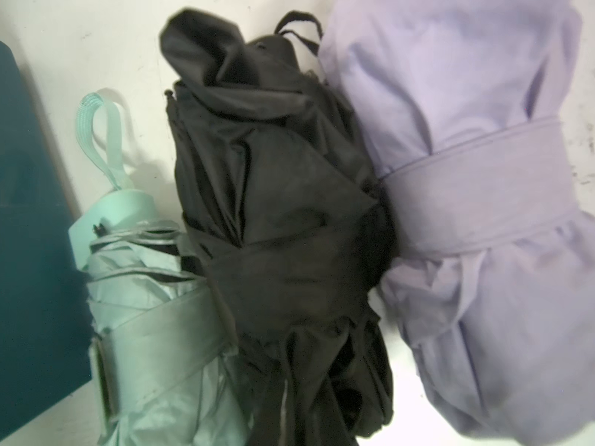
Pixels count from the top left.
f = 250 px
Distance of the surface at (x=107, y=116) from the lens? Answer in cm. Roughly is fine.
Its depth is about 15 cm.
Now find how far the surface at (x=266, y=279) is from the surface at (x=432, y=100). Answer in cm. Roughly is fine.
Close to 7 cm.
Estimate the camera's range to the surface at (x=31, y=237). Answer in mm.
Maybe 124 mm.
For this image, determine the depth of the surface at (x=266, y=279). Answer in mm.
About 84 mm.
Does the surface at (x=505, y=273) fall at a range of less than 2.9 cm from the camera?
no
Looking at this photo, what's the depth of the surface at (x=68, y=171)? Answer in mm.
Around 154 mm.
